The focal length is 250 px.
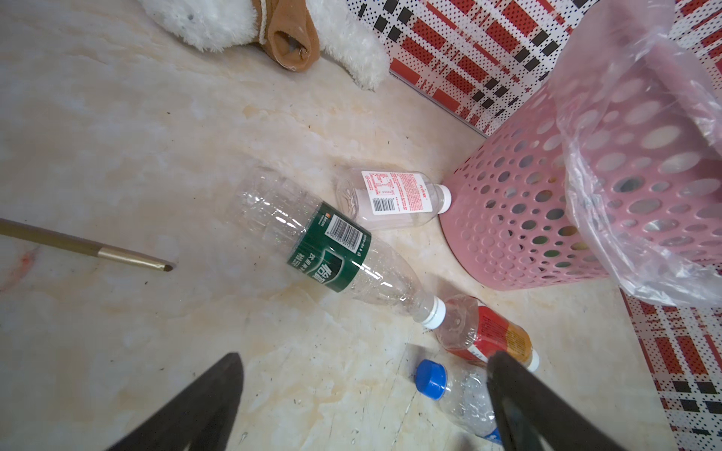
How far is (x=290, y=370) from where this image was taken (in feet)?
0.705

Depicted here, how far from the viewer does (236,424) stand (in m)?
0.185

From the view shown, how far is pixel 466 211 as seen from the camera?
0.330m

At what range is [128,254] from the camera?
19.0cm

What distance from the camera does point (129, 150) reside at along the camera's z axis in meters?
0.219

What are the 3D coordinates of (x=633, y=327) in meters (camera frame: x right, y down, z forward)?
(0.600, 0.219, 0.565)

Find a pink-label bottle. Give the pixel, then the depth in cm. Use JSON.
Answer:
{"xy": [395, 199], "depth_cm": 28.8}

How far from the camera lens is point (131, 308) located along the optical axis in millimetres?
182

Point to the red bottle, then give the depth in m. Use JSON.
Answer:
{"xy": [488, 328], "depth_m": 0.268}

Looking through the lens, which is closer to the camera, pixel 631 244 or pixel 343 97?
pixel 631 244

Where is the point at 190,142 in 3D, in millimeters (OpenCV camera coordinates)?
(-170, -74, 247)

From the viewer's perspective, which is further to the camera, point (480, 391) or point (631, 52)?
point (480, 391)

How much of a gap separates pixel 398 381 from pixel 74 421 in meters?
0.237

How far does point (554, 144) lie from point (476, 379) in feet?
0.741

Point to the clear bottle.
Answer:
(335, 250)

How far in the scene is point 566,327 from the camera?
1.432ft

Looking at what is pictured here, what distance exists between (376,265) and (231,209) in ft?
0.483

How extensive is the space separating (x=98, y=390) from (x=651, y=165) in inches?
15.92

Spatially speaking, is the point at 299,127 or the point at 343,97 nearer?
the point at 299,127

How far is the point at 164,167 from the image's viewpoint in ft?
0.747
